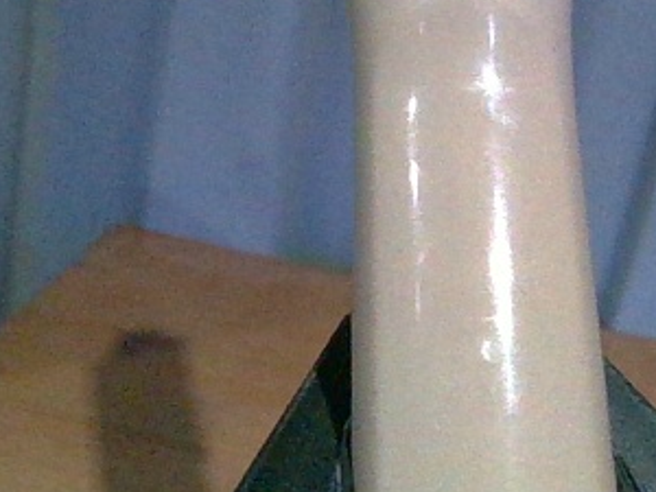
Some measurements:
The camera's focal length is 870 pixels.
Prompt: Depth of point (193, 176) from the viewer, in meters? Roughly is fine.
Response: 0.72

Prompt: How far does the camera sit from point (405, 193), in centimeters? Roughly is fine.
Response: 8

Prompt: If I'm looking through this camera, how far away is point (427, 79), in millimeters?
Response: 81

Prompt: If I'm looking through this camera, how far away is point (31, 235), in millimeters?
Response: 753

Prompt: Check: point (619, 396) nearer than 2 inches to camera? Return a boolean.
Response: false

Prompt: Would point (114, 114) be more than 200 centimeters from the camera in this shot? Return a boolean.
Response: false

